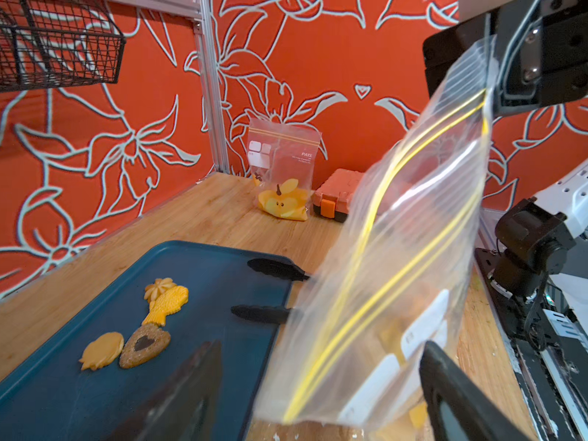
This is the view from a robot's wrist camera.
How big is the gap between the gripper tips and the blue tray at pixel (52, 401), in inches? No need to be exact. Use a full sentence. The gap from the gripper tips to the blue tray at pixel (52, 401) is around 14 inches.
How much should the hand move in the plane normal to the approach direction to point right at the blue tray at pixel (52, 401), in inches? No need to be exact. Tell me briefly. Move 11 inches left and 8 inches down.
